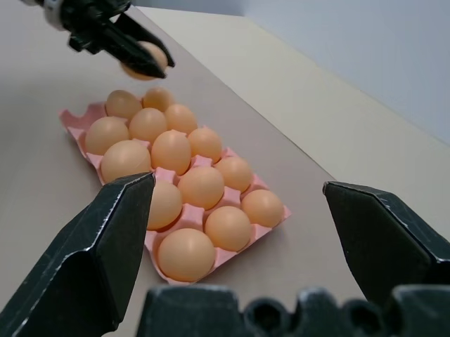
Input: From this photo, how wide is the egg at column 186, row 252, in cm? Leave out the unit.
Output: 4.3
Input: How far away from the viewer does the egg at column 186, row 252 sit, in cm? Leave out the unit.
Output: 20.1
